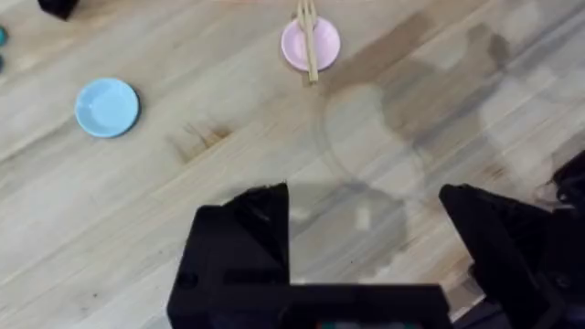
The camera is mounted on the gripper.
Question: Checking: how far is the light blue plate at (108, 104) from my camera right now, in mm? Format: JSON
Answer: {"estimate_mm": 432}

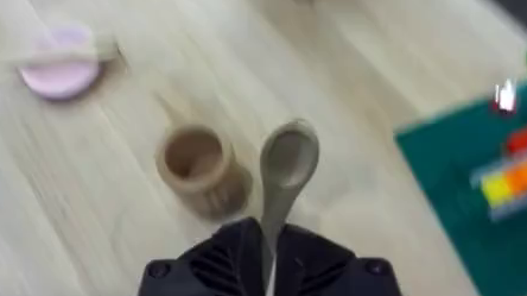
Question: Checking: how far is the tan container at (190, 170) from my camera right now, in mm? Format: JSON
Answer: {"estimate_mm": 360}

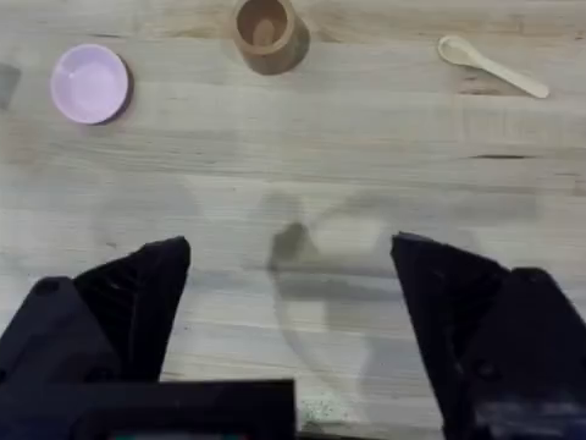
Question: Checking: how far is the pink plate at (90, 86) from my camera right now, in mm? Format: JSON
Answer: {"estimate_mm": 447}

